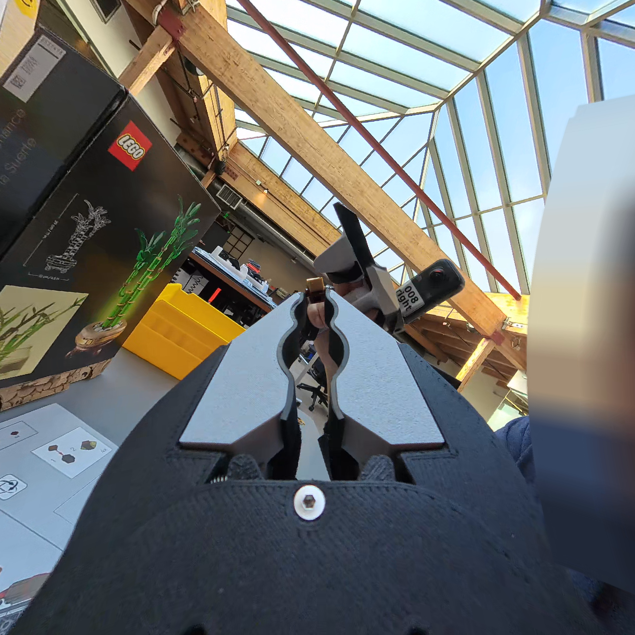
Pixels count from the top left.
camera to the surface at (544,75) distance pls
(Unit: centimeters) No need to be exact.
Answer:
409
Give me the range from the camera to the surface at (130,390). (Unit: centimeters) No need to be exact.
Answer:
35
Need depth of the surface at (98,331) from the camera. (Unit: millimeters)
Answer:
276
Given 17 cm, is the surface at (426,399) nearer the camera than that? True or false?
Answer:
true
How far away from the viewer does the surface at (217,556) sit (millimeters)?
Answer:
44
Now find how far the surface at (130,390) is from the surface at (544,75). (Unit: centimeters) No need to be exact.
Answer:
652
